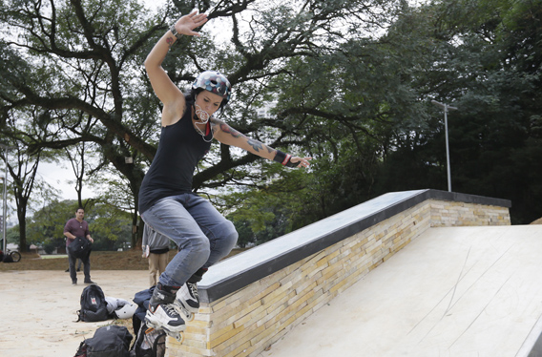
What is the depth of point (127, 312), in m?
6.459
